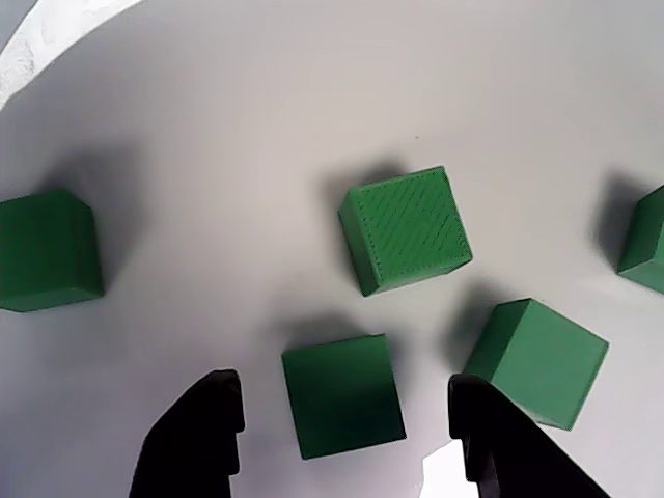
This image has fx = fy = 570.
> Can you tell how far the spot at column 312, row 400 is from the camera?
Around 10.5 centimeters.
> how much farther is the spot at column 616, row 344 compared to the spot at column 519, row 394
Around 2.5 centimeters.
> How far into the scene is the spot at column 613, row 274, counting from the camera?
Around 13.9 centimeters.
